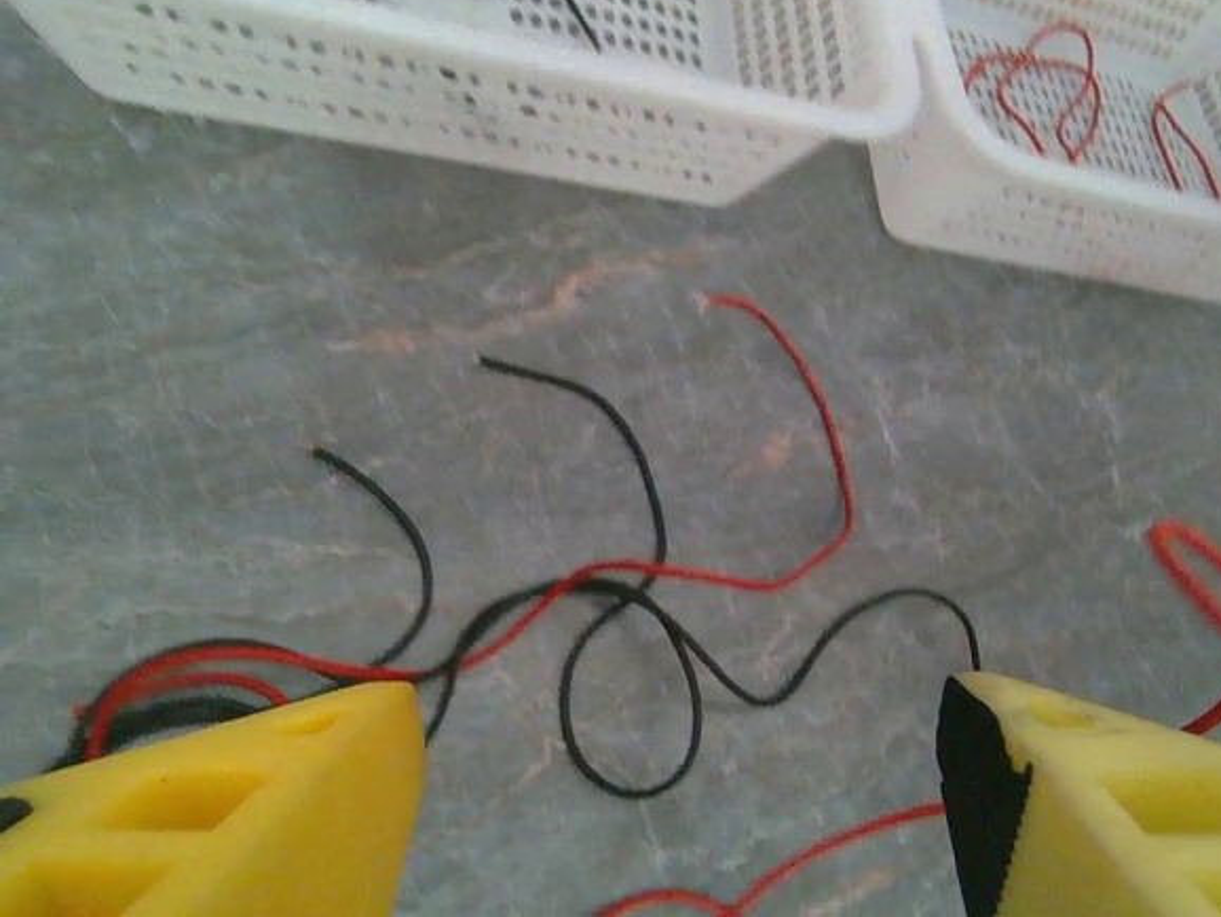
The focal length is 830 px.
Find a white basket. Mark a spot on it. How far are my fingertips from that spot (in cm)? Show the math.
Where the fingertips would meet: pixel (676, 719), depth: about 9.4 cm
White basket: pixel (753, 20), depth: about 42.3 cm
Forward = object depth - fingertip depth = 42.3 - 9.4 = 32.9 cm
Right of the fingertips: about 4.3 cm
Down from the fingertips: about -23.5 cm
Total distance = sqrt(forward^2 + right^2 + down^2) = sqrt(32.9^2 + 4.3^2 + (-23.5)^2) = 40.7 cm
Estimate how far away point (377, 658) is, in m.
0.277
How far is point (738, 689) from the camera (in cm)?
29.5
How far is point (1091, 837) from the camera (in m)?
0.060
